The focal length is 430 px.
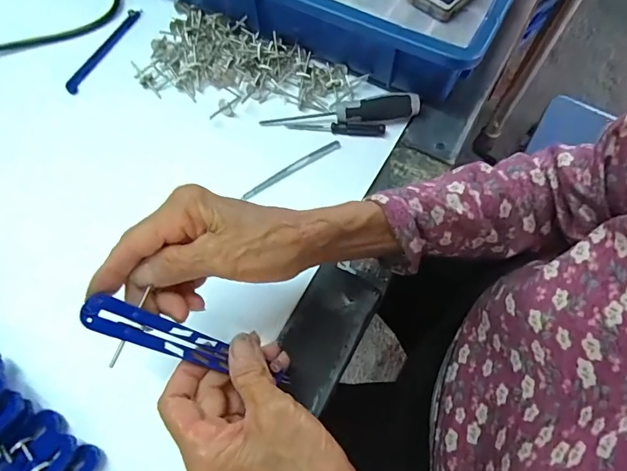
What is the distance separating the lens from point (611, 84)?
1330mm

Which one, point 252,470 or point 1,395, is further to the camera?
point 1,395

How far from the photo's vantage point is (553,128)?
1.169m

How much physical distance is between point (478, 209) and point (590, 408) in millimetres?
126

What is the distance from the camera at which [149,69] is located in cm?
43.7

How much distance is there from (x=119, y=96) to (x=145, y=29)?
0.087 m

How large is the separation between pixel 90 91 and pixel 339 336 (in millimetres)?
355

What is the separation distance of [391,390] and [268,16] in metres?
0.422

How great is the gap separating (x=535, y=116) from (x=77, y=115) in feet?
4.967

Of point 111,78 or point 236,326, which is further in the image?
point 111,78

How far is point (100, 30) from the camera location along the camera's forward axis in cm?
47.4

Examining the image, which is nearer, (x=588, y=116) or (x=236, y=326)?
(x=236, y=326)

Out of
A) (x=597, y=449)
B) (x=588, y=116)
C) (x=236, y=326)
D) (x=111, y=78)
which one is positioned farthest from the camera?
(x=588, y=116)

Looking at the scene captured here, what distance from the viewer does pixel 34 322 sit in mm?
372

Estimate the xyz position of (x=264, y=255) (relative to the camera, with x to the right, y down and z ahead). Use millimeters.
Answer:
(-27, 11, 236)

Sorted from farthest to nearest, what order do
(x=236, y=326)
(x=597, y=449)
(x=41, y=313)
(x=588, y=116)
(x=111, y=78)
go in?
(x=588, y=116), (x=111, y=78), (x=41, y=313), (x=236, y=326), (x=597, y=449)

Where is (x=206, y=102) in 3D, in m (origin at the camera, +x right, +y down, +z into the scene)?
(-0.108, -0.135, 0.435)

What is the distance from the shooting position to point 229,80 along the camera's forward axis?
0.435 meters

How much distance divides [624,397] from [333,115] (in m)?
0.308

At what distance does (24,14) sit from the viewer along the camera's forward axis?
579 millimetres

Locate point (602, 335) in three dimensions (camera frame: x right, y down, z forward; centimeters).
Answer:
(15.0, 5.2, 22.4)

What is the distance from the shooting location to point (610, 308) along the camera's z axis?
0.224 metres

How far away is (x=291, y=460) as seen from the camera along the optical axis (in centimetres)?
20.8
